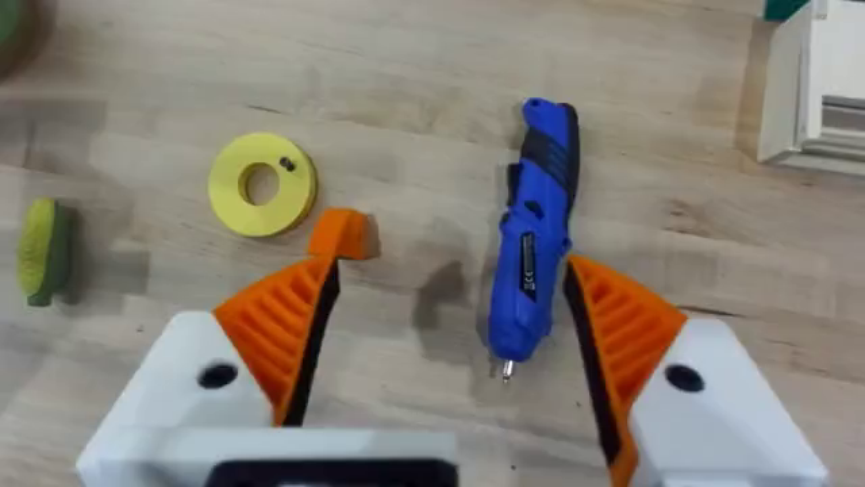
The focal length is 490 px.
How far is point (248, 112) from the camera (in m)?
0.440
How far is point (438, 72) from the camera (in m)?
0.429
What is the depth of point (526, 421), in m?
0.396
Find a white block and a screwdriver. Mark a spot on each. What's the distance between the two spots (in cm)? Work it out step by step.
White block: pixel (811, 81), depth ≈ 34.5 cm
Screwdriver: pixel (533, 232), depth ≈ 36.9 cm
Offset across the image ≈ 21.7 cm
Depth offset = 36.9 - 34.5 = 2.4 cm
Straight-line distance = √(offset across the image² + depth offset²) = √(21.7² + 2.4²) = 21.8 cm
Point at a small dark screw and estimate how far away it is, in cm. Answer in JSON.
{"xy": [288, 165], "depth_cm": 40.9}
